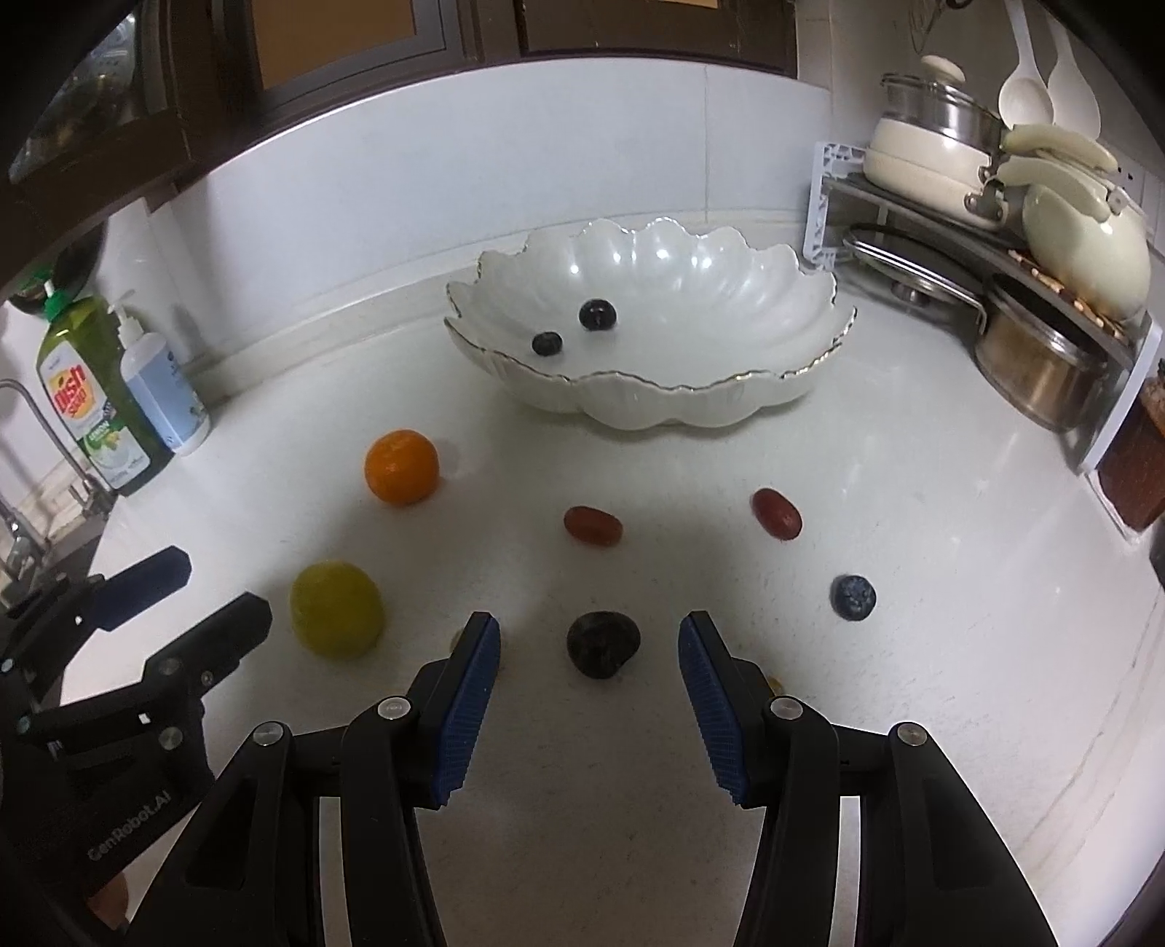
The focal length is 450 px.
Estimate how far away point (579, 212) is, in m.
0.397
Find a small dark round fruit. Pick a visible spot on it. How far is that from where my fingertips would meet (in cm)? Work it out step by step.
Where the fingertips would meet: at (593, 624), depth ~ 12.9 cm
Small dark round fruit: at (601, 639), depth ~ 17.0 cm
Ahead = object depth - fingertip depth = 17.0 - 12.9 = 4.1 cm
Right of the fingertips ~ 0.3 cm
Down from the fingertips ~ 1.8 cm
Straight-line distance = sqrt(ahead**2 + right**2 + down**2) = sqrt(4.1**2 + 0.3**2 + 1.8**2) = 4.5 cm
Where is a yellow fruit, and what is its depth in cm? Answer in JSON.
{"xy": [337, 610], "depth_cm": 17.0}
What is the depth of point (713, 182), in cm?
40.0
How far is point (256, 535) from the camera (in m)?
0.247
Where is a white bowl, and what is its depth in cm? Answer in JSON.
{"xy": [721, 330], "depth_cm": 33.4}
